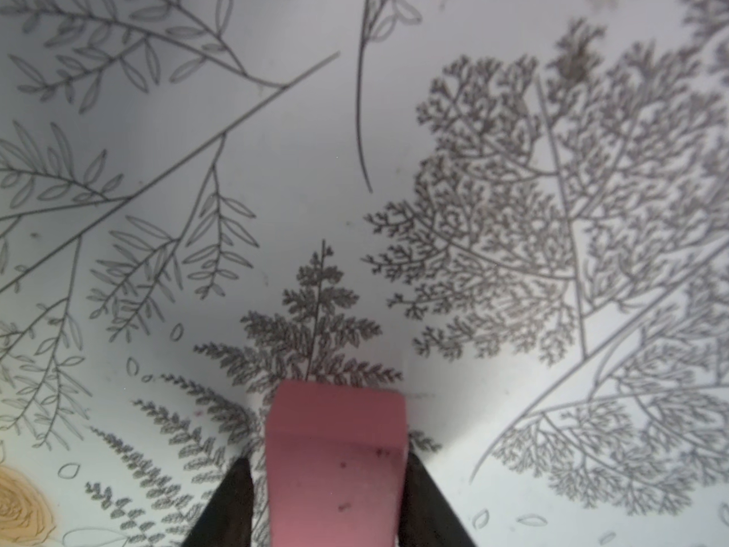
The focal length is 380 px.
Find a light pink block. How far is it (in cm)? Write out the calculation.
Location: (337, 432)
Edge pixels: (268, 489), (402, 489)
Apparent span = 402 − 268 = 134 px
Real span ≈ 3.0 cm
Depth = focal length × real span ÷ apparent span = 380 × 3.0 ÷ 134 = 8.5 cm
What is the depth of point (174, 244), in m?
0.082
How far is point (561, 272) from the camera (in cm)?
7.4
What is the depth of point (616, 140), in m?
0.064
